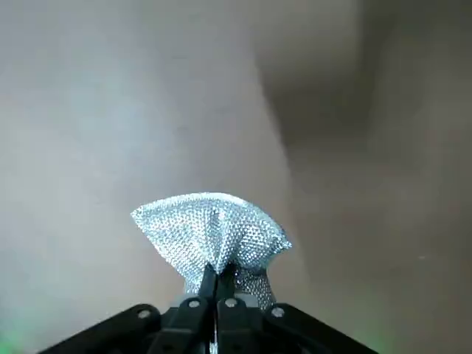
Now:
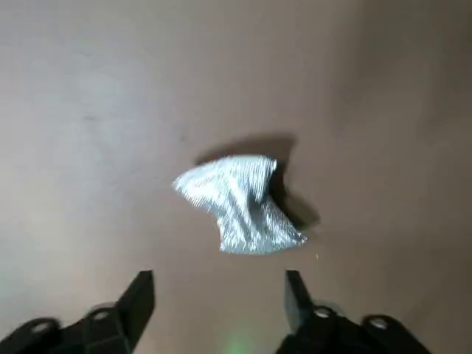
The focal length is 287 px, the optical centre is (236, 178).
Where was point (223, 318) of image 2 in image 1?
hidden
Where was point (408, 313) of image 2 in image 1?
out of view
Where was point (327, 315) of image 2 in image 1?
on the gripper
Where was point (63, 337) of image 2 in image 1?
on the gripper
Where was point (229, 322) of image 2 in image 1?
hidden
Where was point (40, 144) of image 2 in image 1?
[127, 162]
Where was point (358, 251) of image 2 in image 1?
out of view
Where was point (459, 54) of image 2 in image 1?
out of view
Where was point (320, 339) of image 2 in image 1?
on the gripper
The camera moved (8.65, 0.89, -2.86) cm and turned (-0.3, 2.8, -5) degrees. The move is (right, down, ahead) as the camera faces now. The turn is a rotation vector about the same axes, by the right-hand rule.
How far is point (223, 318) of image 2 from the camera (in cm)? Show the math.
Same point in image 1: hidden, so can't triangulate
Depth ≈ 43.1 cm
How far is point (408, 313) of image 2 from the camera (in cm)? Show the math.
Same point in image 1: out of view, so can't triangulate
Depth ≈ 37.2 cm
